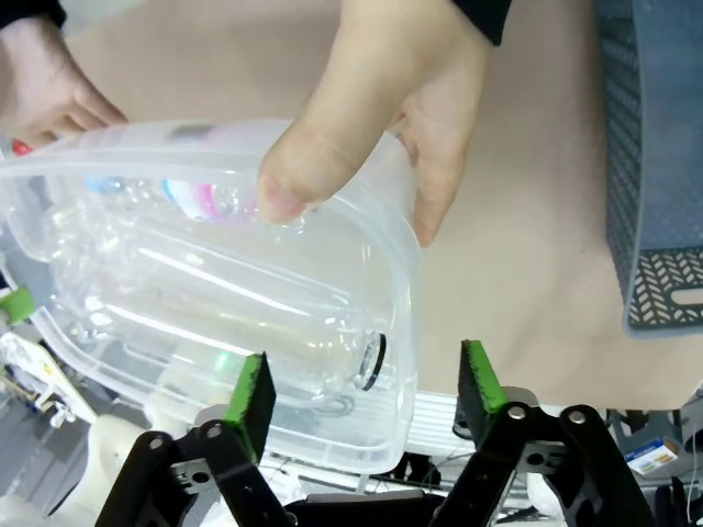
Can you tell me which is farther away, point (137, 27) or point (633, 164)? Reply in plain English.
Farther: point (137, 27)

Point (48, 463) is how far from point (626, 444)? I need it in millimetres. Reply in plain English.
I'd say 4513 mm.

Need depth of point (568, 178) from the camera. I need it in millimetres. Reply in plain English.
Around 344 mm.

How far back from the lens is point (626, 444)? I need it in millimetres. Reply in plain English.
It's about 1350 mm away.

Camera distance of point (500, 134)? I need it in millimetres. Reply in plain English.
Estimated at 341 mm.

